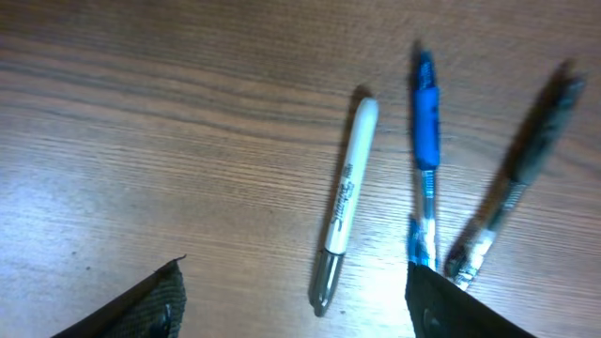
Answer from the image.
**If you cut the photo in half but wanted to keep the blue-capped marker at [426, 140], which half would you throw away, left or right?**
Left.

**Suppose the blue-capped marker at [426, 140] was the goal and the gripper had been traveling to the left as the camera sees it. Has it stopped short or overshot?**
Overshot.

